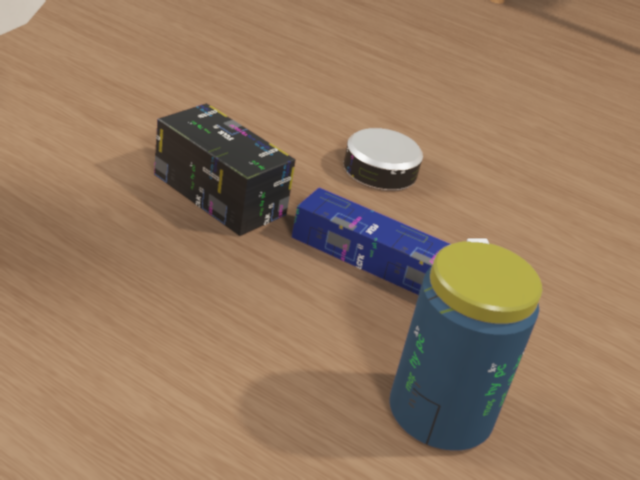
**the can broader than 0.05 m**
yes

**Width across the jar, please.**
approx. 0.082 m

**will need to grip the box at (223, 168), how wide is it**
approx. 0.092 m

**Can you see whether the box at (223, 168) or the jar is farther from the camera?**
the box

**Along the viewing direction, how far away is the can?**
approx. 0.960 m

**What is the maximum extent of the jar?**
approx. 0.158 m

